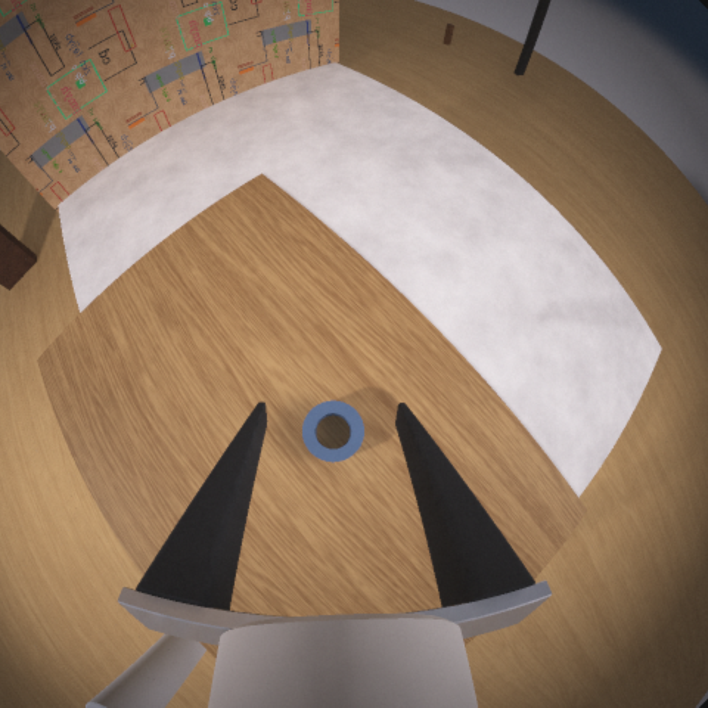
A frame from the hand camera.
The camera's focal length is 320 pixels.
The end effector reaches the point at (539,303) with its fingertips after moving 26 centimetres right, 2 centimetres up and 18 centimetres forward.
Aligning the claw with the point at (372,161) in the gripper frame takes 7 centimetres right and 19 centimetres up.
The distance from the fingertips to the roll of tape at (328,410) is 11 centimetres.
